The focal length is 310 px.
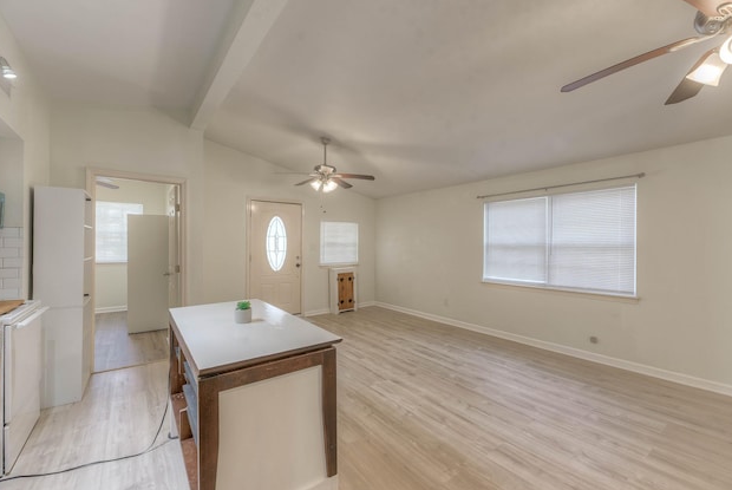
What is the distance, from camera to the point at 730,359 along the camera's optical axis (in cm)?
285

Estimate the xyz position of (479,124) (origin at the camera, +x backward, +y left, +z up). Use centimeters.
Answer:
(-316, -116, 123)

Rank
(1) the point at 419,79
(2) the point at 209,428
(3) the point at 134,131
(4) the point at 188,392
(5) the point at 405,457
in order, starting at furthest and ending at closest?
1. (3) the point at 134,131
2. (1) the point at 419,79
3. (5) the point at 405,457
4. (4) the point at 188,392
5. (2) the point at 209,428

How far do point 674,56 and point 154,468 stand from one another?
4270 millimetres

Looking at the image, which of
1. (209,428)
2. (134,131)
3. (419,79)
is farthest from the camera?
(134,131)

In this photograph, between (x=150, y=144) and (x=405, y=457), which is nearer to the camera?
(x=405, y=457)

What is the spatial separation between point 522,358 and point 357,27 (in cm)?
377

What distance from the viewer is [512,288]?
440 cm

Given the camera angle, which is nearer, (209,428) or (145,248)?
(209,428)

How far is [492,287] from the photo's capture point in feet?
15.3

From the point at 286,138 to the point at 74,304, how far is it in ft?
9.47

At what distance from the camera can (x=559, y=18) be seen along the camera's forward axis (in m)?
1.86

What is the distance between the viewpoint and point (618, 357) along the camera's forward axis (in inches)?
136

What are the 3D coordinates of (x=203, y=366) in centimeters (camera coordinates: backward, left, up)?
(-129, 67, -50)

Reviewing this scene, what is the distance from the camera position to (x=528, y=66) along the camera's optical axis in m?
2.27

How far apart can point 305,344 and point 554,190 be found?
12.4 ft

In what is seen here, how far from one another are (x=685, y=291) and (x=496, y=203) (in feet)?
7.38

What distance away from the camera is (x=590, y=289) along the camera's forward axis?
3695mm

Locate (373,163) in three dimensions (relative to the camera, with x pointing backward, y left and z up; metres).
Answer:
(-4.74, -0.12, 1.25)

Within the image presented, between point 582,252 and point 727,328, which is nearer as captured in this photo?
point 727,328

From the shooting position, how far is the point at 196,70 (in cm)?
287

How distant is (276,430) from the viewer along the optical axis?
1.50 meters

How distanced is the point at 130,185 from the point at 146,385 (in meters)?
4.68
